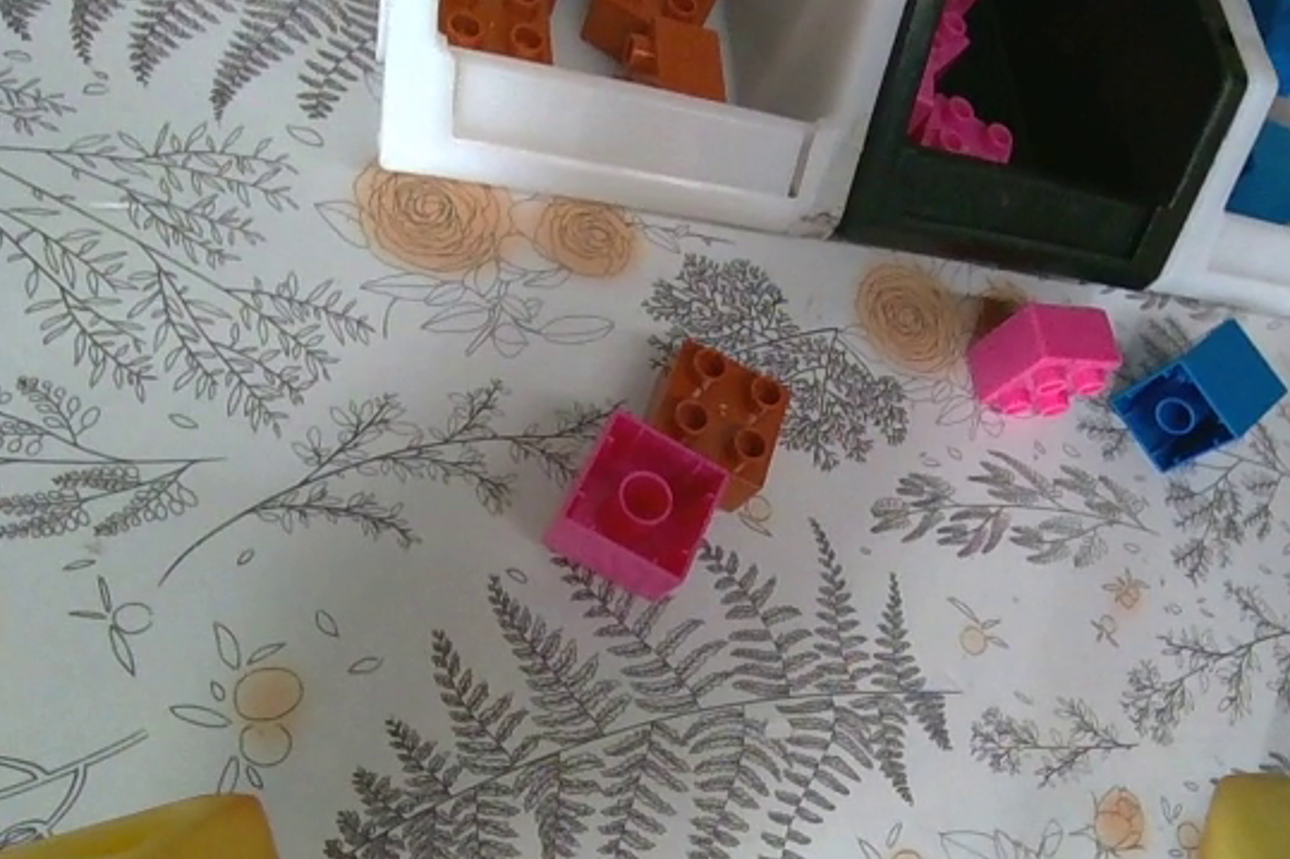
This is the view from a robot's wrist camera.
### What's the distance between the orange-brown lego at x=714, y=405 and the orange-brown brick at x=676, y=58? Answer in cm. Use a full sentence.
From the orange-brown lego at x=714, y=405 to the orange-brown brick at x=676, y=58 it is 9.7 cm.

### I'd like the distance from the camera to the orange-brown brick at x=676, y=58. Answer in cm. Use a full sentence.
The range from the camera to the orange-brown brick at x=676, y=58 is 25.1 cm.

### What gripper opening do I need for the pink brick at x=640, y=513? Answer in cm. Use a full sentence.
The real width of the pink brick at x=640, y=513 is roughly 3.1 cm.

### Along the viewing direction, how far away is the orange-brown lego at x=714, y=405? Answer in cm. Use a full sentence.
The orange-brown lego at x=714, y=405 sits 23.5 cm from the camera.

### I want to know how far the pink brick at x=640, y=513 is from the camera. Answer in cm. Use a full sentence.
From the lens, the pink brick at x=640, y=513 is about 21.5 cm away.

